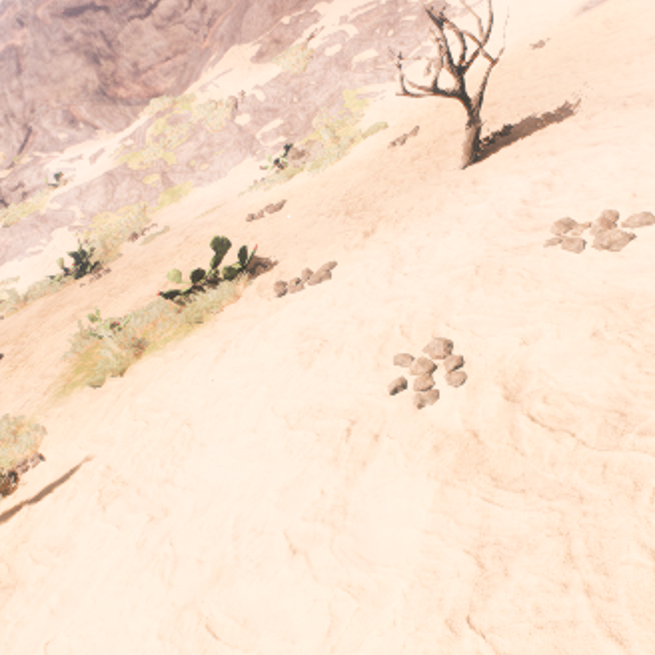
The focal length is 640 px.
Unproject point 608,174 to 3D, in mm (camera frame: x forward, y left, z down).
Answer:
(5775, -2549, -1391)

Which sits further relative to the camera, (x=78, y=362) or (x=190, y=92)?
(x=190, y=92)

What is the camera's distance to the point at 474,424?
3473 mm

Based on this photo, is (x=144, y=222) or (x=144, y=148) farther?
(x=144, y=148)

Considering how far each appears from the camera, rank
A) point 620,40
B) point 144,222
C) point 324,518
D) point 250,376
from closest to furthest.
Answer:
point 324,518 → point 250,376 → point 620,40 → point 144,222

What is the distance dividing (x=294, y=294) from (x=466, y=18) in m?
11.9

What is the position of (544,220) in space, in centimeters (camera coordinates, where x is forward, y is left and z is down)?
(551, -188, -93)

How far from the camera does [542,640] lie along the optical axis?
2207 millimetres

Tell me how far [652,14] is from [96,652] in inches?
450

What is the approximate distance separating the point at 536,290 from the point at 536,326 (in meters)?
0.53

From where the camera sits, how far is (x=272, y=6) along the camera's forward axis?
2144 centimetres

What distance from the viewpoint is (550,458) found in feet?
9.76

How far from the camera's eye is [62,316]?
11.3 meters

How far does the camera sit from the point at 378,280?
5.96 metres

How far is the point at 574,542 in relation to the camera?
2.52 m

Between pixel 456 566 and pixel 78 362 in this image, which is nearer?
pixel 456 566

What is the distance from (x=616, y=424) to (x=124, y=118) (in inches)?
924

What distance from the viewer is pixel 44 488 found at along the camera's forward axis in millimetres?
5188

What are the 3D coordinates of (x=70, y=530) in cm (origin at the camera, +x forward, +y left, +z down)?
(439, 175, 138)

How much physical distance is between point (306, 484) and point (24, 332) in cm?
949

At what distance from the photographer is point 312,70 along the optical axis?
1711 centimetres

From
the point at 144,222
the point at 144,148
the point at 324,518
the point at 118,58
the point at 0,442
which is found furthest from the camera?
the point at 118,58

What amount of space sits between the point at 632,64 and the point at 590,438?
7711mm
